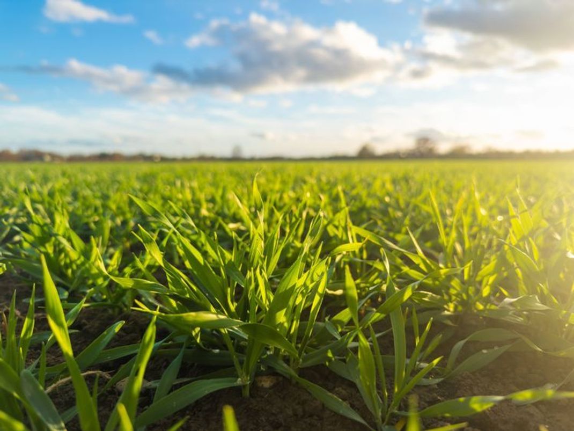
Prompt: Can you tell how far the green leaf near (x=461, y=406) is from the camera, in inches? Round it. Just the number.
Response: 17

